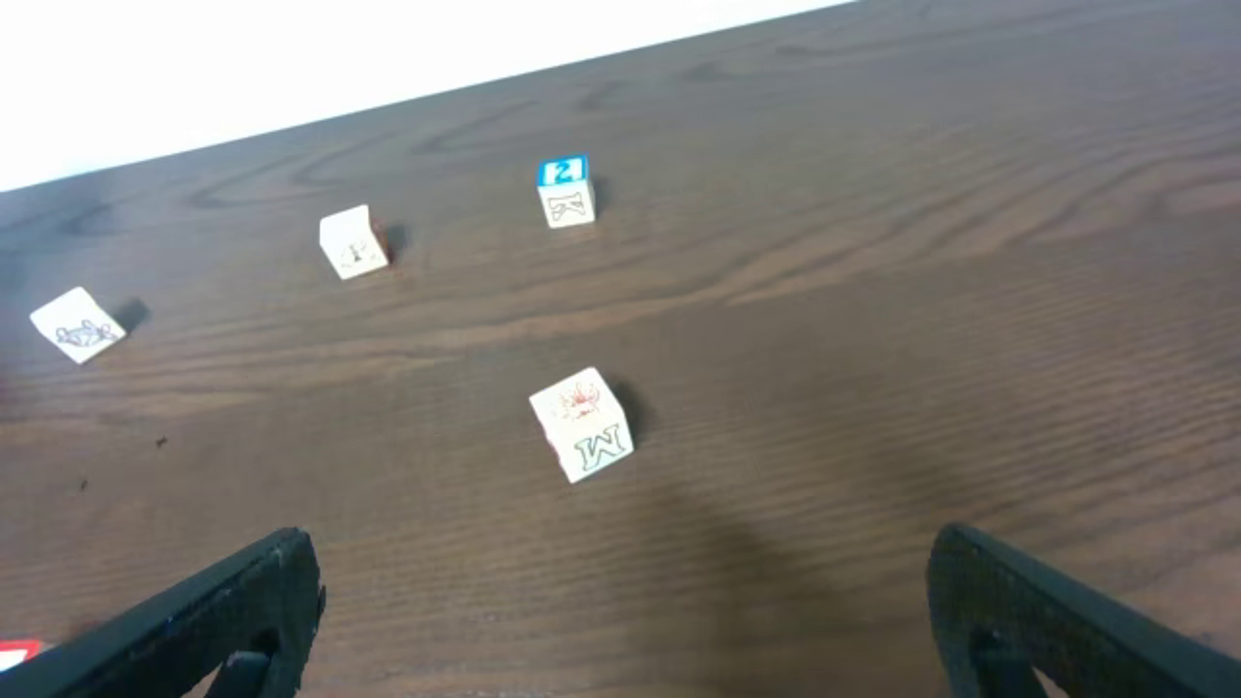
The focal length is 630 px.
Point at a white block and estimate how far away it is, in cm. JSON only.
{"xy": [80, 328], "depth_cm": 37.2}
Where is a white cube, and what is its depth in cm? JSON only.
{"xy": [351, 243], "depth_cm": 37.6}
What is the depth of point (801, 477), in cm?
24.7
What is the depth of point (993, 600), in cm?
7.5
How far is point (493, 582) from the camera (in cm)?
23.8
